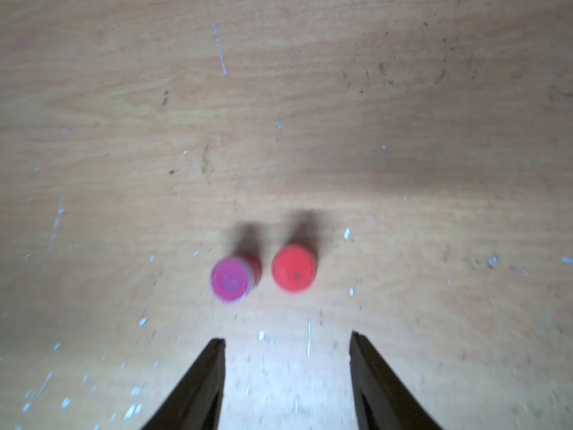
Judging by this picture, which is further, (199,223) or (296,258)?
(199,223)

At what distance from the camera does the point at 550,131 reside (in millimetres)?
184

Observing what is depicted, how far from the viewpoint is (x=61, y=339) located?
0.238 meters

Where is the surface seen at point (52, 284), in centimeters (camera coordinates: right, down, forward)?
(-24.0, 6.6, 24.1)

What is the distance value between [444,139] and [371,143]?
0.055 meters

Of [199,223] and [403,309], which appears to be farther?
[199,223]

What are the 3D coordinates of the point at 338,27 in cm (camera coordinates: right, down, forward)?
(4.5, -15.2, 20.8)

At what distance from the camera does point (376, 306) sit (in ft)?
0.647

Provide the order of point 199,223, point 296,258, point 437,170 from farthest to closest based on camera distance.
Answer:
point 199,223
point 437,170
point 296,258

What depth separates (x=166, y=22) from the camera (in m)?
0.231

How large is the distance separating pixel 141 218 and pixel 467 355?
0.297m

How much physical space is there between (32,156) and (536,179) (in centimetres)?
46.4

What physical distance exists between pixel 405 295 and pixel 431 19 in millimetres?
210

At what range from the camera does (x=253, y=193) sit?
0.701ft

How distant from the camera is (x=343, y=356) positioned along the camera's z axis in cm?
20.0

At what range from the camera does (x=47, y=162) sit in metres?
0.246

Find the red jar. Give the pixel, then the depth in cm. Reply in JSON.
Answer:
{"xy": [293, 269], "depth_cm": 17.2}

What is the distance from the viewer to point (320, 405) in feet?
0.659
